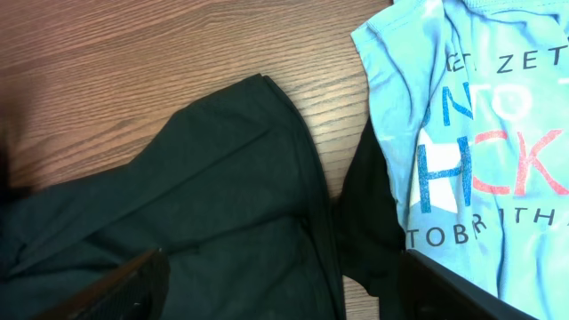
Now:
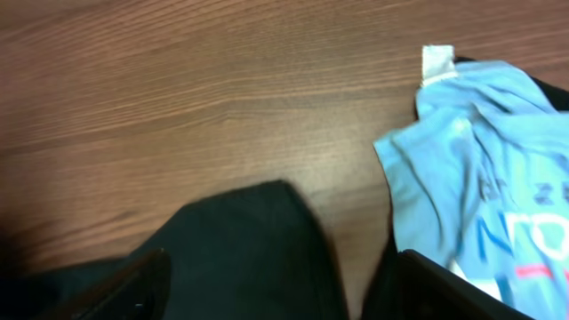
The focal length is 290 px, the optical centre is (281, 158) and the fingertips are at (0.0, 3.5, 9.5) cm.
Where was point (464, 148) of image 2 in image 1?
[435, 25]
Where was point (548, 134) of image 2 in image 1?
[512, 1]
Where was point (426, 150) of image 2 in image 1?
[400, 32]
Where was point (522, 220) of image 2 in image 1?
[484, 88]
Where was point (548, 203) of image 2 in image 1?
[508, 69]
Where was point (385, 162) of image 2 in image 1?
[362, 50]
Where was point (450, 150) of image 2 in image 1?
[422, 29]
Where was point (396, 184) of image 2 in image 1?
[372, 69]
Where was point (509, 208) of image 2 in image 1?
[473, 78]
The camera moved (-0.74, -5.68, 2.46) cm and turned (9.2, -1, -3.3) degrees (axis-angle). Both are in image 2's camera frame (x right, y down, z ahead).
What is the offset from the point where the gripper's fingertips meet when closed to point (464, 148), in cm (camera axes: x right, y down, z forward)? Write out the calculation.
Match in image 1: (435, 25)
Lens distortion: small
With the camera's turn undone = (435, 25) rotated by (-9.2, 1, 3.3) degrees = (439, 86)
Shift in y = 86 − 148 = -62 px
Pixels from centre = 86 − 158 = -72 px
Depth = (focal length × move down − pixels from centre × move ahead) ÷ shift = (290 × (-5.68) − (-72) × 2.46) ÷ (-62) = (-1647.2 − (-177.12)) ÷ (-62) = -1470.08 ÷ (-62) = 23.7 cm
Right of the camera ≈ 15.1 cm
Down from the camera ≈ -0.9 cm
Offset = (right, down, depth) − fingertips = (15.1, -0.9, 23.7) − (0.0, 3.5, 9.5) = (15.1, -4.4, 14.2) cm
If I closed now, would that point be between the fingertips? no
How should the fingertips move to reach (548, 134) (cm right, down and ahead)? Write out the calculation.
Match in image 1: (512, 1)
Lens distortion: small
With the camera's turn undone = (512, 1) rotated by (-9.2, 1, 3.3) degrees = (512, 68)
Shift in y = 68 − 134 = -66 px
Pixels from centre = 68 − 158 = -90 px
Depth = (focal length × move down − pixels from centre × move ahead) ÷ shift = (290 × (-5.68) − (-90) × 2.46) ÷ (-66) = (-1647.2 − (-221.4)) ÷ (-66) = -1425.8 ÷ (-66) = 21.6 cm
Right of the camera ≈ 20.1 cm
Down from the camera ≈ -1.8 cm
Offset = (right, down, depth) − fingertips = (20.1, -1.8, 21.6) − (0.0, 3.5, 9.5) = (20.1, -5.3, 12.1) cm
If I closed now, would that point be between the fingertips? no
